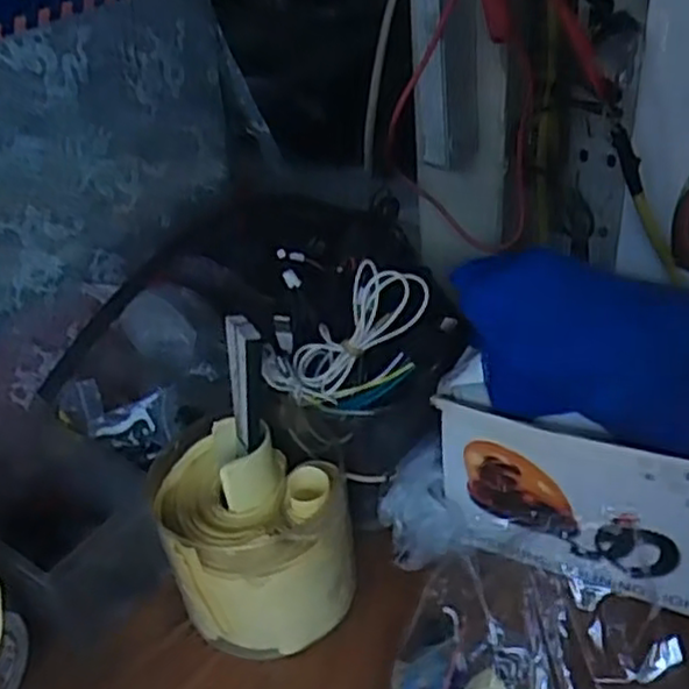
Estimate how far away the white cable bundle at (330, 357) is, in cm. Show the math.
Endpoints: (297, 400), (425, 279)
Actual span ≈ 11.6 cm
Apparent span = √((425 - 297)² + (400 - 279)²) = 176 px
Focal length ≈ 820 px
Depth = focal length × actual span / apparent span = 820 × 11.6 / 176 = 54.0 cm
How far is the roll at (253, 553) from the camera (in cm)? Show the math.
Endpoints: (263, 423), (263, 659)
Actual span ≈ 15.9 cm
Apparent span = 659 - 423 = 236 px
Depth = focal length × actual span / apparent span = 820 × 15.9 / 236 = 55.2 cm
